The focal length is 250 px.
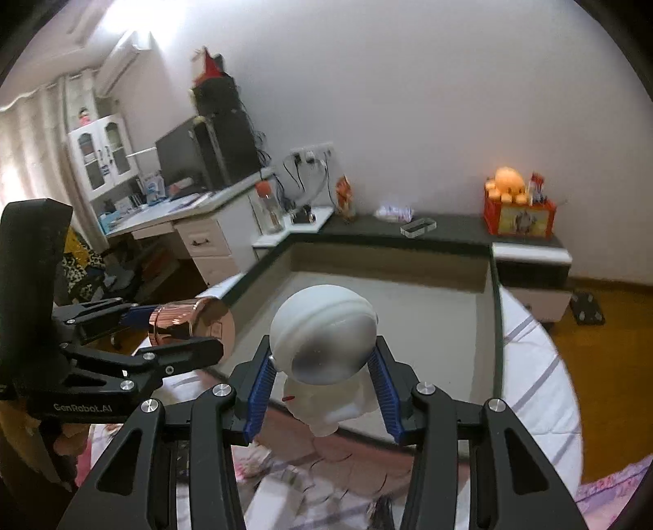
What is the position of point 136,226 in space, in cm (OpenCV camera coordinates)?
(-113.8, -32.6, 121.5)

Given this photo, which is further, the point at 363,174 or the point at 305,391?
the point at 363,174

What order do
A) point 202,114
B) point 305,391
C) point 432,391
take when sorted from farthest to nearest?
point 202,114 > point 305,391 > point 432,391

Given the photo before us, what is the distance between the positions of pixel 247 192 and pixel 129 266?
1304 mm

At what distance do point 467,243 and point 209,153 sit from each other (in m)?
1.154

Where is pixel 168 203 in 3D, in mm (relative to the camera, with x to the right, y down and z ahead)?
(-996, -494, 1368)

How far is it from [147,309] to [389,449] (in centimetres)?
20.5

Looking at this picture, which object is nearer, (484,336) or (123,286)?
(484,336)

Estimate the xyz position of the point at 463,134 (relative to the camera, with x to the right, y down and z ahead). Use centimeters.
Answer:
(63.2, -64.6, 85.0)

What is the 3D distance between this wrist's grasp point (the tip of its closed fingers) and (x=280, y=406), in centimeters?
6.3

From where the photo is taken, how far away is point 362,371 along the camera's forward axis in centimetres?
11.1

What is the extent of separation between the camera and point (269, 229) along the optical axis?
1231mm

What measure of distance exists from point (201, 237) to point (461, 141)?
1.263 metres

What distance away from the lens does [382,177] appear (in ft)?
3.735

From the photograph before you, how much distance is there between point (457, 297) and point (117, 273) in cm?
216.7

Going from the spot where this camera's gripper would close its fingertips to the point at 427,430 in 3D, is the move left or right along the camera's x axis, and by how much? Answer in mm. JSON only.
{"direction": "right", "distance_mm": 28}

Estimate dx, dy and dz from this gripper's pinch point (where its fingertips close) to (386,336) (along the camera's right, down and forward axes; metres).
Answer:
(0.064, 0.021, 0.113)

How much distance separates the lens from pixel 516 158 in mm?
794

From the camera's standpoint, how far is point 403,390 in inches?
2.95

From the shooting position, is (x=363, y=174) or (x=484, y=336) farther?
(x=363, y=174)

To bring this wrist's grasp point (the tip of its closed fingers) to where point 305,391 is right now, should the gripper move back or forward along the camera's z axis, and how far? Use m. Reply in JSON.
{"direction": "back", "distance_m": 0.022}

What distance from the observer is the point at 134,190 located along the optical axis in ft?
5.826

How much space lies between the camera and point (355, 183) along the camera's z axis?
47.58 inches

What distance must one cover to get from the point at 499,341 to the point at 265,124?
140.4 centimetres

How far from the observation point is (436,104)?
815 millimetres

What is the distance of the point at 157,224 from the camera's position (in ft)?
3.631

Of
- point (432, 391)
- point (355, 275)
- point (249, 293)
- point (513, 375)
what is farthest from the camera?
point (355, 275)
